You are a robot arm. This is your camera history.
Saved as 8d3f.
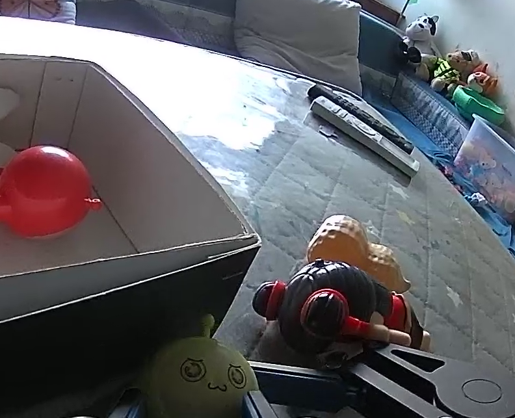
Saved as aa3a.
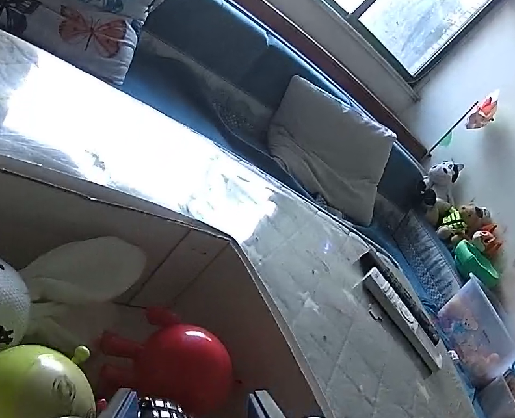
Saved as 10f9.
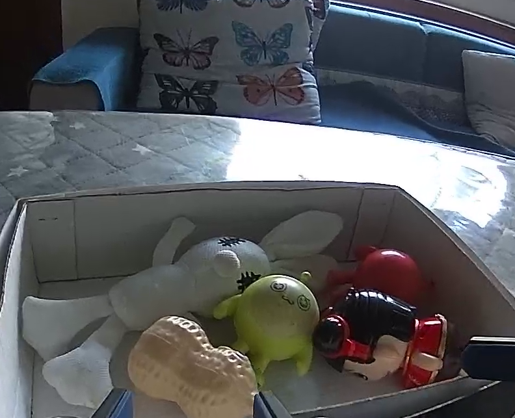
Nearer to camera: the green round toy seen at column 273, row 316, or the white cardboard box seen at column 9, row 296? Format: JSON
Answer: {"value": "white cardboard box"}
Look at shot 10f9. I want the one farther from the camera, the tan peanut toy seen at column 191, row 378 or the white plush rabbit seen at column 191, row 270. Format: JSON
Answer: {"value": "white plush rabbit"}
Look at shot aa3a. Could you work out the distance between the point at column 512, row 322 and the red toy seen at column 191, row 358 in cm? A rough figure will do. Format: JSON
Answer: {"value_cm": 220}
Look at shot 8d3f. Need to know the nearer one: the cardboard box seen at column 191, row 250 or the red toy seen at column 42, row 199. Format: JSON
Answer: {"value": "cardboard box"}
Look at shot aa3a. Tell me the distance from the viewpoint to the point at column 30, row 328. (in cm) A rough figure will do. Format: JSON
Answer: {"value_cm": 18}
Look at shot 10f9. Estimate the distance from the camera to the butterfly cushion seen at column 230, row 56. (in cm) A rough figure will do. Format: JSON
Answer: {"value_cm": 159}
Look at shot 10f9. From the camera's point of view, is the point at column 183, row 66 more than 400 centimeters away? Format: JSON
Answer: {"value": false}
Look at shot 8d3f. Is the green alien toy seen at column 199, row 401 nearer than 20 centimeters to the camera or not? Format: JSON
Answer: {"value": true}
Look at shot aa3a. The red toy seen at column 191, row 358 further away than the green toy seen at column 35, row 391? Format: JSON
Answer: {"value": true}
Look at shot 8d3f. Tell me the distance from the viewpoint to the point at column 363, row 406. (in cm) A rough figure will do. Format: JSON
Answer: {"value_cm": 19}
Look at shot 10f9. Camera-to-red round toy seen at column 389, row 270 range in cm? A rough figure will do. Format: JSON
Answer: {"value_cm": 31}
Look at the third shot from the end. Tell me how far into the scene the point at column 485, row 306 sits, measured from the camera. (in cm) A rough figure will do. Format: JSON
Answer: {"value_cm": 42}
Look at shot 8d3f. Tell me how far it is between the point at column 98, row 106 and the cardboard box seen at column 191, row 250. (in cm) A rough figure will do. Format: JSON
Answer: {"value_cm": 16}
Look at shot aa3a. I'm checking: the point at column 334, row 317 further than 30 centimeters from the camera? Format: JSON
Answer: {"value": true}
